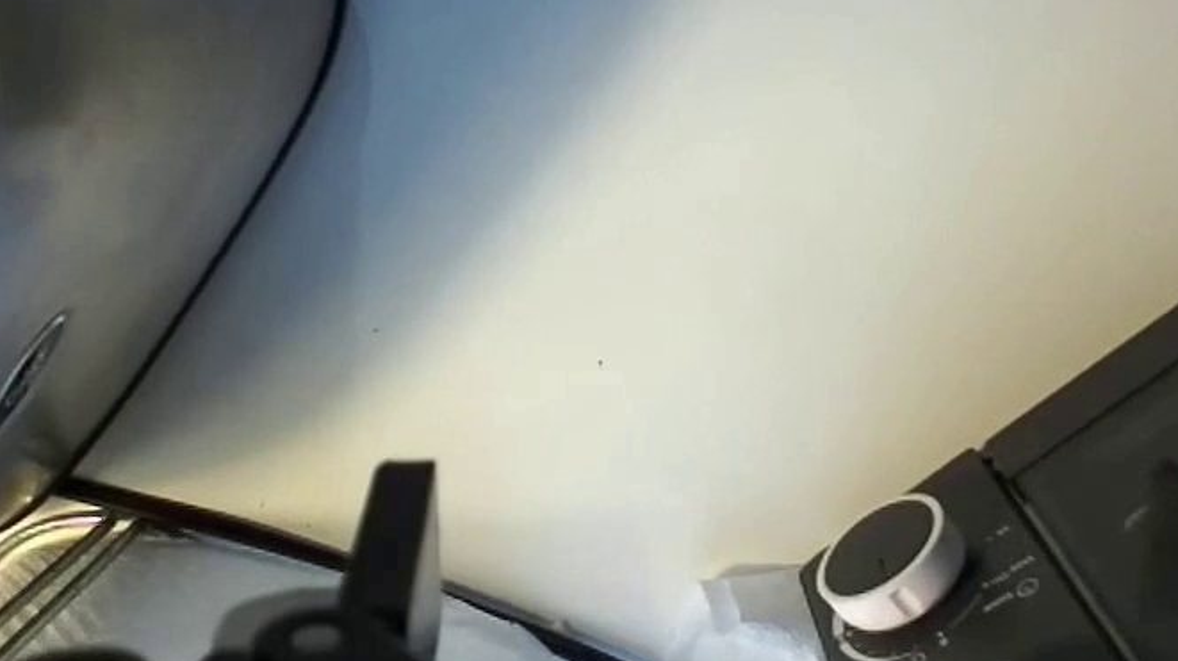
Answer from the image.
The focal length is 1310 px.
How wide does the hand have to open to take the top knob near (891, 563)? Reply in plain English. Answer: Width-wise, the top knob near (891, 563) comes in at 0.039 m.
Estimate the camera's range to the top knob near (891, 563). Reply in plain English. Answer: The camera sees the top knob near (891, 563) at a depth of 0.356 m.
